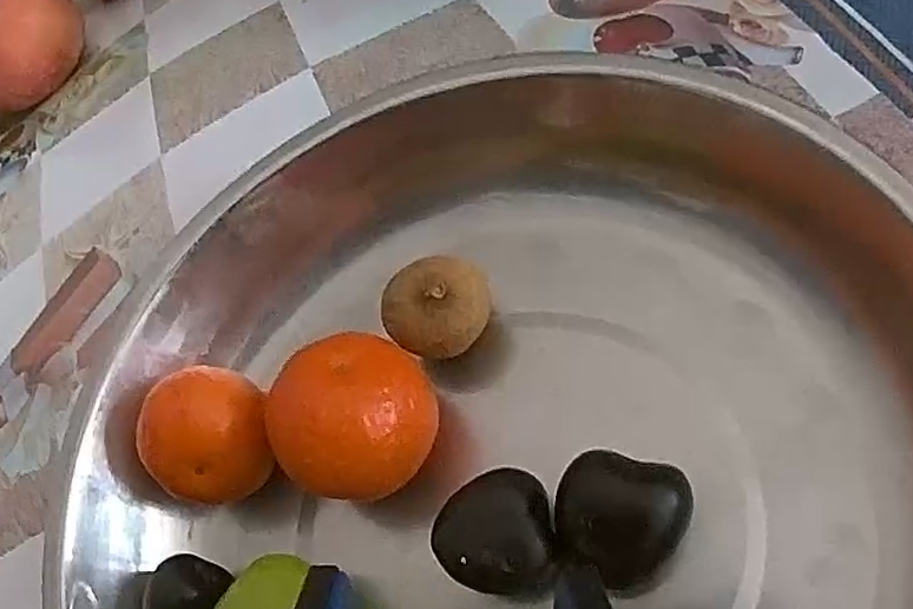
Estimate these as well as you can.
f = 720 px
the small brown round fruit near x=433, y=307 - width (millimeters): 26
the steel bowl range from camera (millimeters): 169
distance between the small brown round fruit near x=433, y=307 and the steel bowl near x=721, y=290 (millimeters): 71
